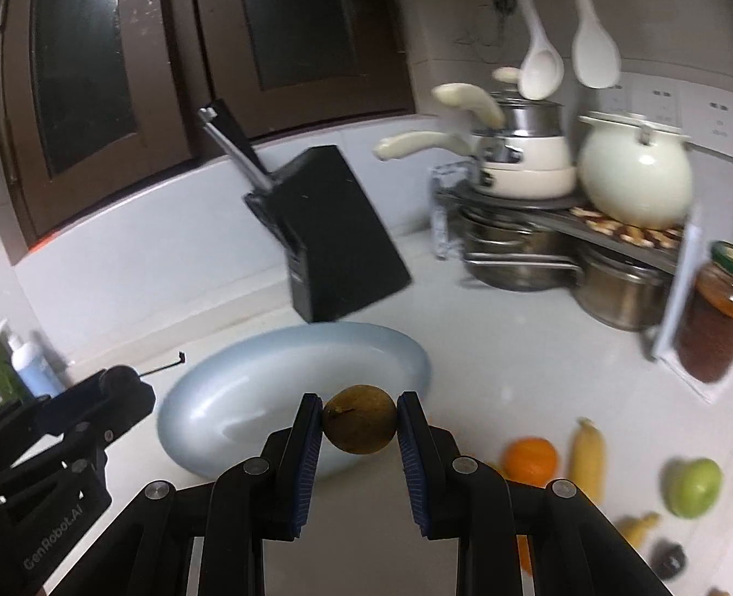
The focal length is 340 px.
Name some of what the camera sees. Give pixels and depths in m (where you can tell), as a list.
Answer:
- small banana [640,528]
- small round brown fruit [359,419]: 0.111 m
- dark fruit [670,558]
- green apple [694,487]
- jar [721,315]

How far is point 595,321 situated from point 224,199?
0.536 m

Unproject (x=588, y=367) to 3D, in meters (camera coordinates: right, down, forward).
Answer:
(0.246, 0.073, 0.306)

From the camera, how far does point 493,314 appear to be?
16.59 inches

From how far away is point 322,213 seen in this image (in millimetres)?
393

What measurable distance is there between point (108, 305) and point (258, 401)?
1.013 ft

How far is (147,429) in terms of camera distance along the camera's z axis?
325 mm

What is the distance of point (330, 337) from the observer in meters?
0.409

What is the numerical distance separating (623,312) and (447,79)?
46.6 cm

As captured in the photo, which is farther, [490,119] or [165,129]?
[165,129]

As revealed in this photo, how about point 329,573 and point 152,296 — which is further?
point 152,296

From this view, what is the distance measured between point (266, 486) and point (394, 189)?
0.536 meters

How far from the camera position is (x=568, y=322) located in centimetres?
37.5

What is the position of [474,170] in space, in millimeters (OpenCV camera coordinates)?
(151, -180, 431)

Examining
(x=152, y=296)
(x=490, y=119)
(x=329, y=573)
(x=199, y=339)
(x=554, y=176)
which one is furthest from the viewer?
(x=199, y=339)

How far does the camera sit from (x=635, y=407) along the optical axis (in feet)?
0.794

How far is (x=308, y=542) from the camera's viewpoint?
205mm

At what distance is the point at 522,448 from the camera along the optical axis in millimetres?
214
